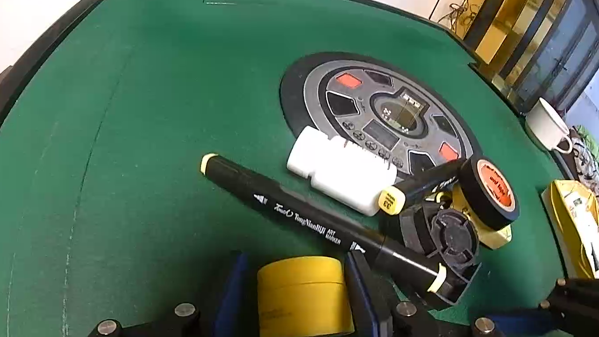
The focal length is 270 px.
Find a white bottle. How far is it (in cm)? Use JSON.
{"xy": [341, 170], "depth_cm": 14.7}
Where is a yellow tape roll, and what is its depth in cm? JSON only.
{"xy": [303, 302], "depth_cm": 9.2}
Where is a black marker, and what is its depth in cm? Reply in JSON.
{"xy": [432, 280], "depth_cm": 11.7}
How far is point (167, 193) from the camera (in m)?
0.147
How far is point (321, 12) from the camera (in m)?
0.382
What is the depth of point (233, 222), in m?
0.148
